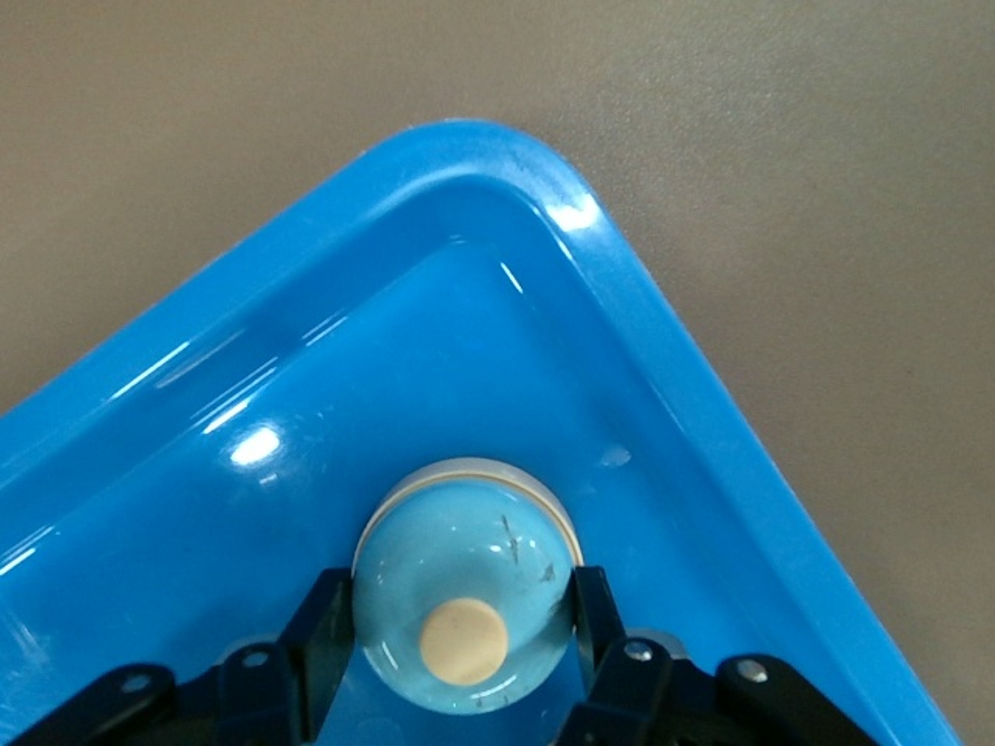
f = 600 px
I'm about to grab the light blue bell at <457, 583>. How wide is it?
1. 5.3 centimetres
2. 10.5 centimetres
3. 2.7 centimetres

1.

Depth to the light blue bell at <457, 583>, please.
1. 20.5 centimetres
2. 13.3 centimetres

2.

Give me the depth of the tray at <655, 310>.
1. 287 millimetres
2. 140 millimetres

2.

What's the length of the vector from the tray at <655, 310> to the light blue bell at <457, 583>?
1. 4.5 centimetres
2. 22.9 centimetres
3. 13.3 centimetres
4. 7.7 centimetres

4.

